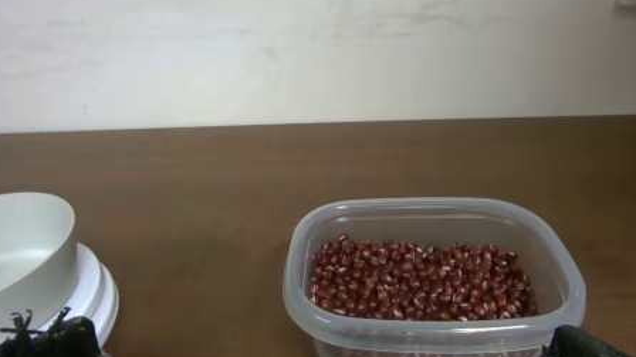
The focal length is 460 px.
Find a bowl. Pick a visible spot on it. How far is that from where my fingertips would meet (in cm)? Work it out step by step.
Where the fingertips would meet: at (325, 345), depth: about 9.5 cm
Bowl: at (402, 356), depth: about 23.4 cm
Ahead = object depth - fingertip depth = 23.4 - 9.5 = 13.9 cm
Right of the fingertips: about 3.9 cm
Down from the fingertips: about 5.7 cm
Total distance = sqrt(ahead^2 + right^2 + down^2) = sqrt(13.9^2 + 3.9^2 + 5.7^2) = 15.5 cm
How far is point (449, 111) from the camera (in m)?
0.615
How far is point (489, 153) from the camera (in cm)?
53.0
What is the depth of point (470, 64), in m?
0.583
